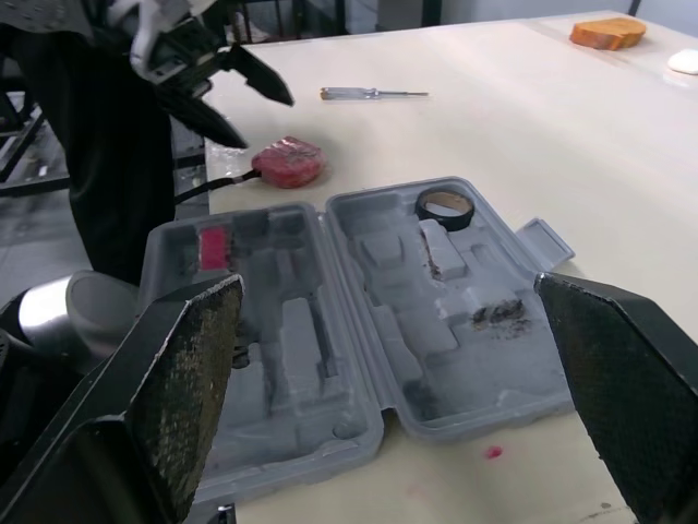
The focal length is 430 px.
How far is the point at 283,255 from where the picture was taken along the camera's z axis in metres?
0.305

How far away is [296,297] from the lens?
274mm

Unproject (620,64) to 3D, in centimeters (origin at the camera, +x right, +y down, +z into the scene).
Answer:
(41.3, -29.9, 63.8)

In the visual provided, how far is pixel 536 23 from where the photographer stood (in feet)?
2.617

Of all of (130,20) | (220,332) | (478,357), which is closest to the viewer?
(220,332)

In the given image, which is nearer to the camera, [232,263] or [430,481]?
[430,481]

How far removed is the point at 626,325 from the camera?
69 millimetres

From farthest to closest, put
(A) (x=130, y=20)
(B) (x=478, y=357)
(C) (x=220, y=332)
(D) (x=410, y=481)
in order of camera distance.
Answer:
(A) (x=130, y=20) → (B) (x=478, y=357) → (D) (x=410, y=481) → (C) (x=220, y=332)

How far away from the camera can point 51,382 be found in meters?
0.294

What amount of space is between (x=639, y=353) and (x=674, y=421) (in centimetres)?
1.1

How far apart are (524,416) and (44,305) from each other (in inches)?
14.01

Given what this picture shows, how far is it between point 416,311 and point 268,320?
0.091 m

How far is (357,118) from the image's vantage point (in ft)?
1.627

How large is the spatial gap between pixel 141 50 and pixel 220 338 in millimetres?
286

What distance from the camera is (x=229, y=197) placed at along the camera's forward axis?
1.221 feet

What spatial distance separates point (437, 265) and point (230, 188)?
0.673 ft

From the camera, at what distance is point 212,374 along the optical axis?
3.10 inches

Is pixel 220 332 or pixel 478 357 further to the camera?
pixel 478 357

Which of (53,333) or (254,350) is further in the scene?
(53,333)

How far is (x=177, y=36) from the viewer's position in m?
0.302

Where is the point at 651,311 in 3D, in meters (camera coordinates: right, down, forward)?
(0.051, 0.008, 0.070)

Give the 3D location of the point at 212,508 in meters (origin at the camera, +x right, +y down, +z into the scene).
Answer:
(-0.059, 0.106, 0.181)

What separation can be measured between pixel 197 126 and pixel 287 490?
0.282 m
